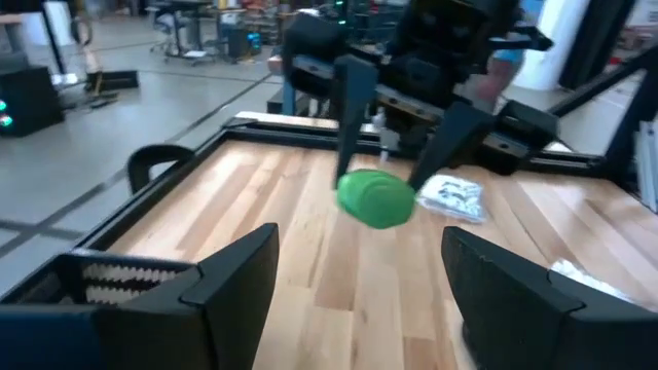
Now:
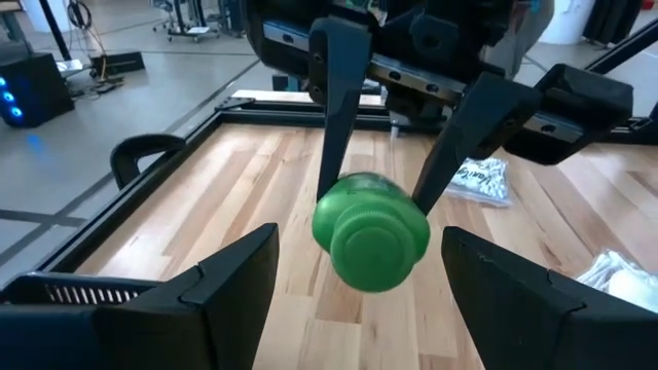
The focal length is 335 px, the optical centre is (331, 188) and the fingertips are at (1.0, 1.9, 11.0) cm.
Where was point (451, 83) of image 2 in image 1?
[434, 109]
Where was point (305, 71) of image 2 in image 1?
[326, 94]
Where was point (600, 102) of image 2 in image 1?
[538, 128]
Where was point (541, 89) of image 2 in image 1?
[497, 116]
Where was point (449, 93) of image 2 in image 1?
[432, 115]
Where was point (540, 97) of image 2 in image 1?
[494, 120]
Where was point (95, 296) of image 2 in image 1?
[126, 274]
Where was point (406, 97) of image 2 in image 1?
[400, 118]
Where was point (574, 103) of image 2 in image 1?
[521, 128]
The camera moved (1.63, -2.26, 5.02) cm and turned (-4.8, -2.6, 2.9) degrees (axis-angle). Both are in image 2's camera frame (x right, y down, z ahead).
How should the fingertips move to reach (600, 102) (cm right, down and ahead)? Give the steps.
Match in image 1: (538, 128)
Lens distortion: small
Corrected for the turn = (538, 128) rotated by (4.8, 2.6, -2.9) degrees = (560, 85)
Disparity in x = 560 - 600 = -40 px
Pixels from centre = 560 - 331 = 229 px
Depth = (focal length * move right - pixels from centre * move ahead) / disparity = (335 * 1.63 - 229 * 5.02) / (-40) = (546.05 - 1149.58) / (-40) = -603.53 / (-40) = 15.1 cm
Right of the camera: about 12.4 cm
Down from the camera: about -3.9 cm
From the fingertips = (right, down, depth) - fingertips = (12.4, -3.9, 15.1) - (1.0, 1.9, 11.0) = (11.4, -5.8, 4.1) cm
Is that point where the fingertips would close? no
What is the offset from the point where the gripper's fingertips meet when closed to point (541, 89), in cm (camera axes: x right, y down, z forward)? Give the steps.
Match in image 1: (497, 116)
Lens distortion: small
Corrected for the turn = (497, 116) rotated by (4.8, 2.6, -2.9) degrees = (516, 75)
Disparity in x = 516 - 541 = -25 px
Pixels from centre = 516 - 331 = 185 px
Depth = (focal length * move right - pixels from centre * move ahead) / disparity = (335 * 1.63 - 185 * 5.02) / (-25) = (546.05 - 928.7) / (-25) = -382.65 / (-25) = 15.3 cm
Right of the camera = (x - centre x) * depth / focal length = (541 - 331) * 15.3 / 335 = 9.6 cm
Down from the camera = (y - centre y) * depth / focal length = (89 - 188) * 15.3 / 335 = -4.5 cm
From the fingertips = (right, down, depth) - fingertips = (9.6, -4.5, 15.3) - (1.0, 1.9, 11.0) = (8.6, -6.4, 4.3) cm
Is that point where the fingertips would close? no
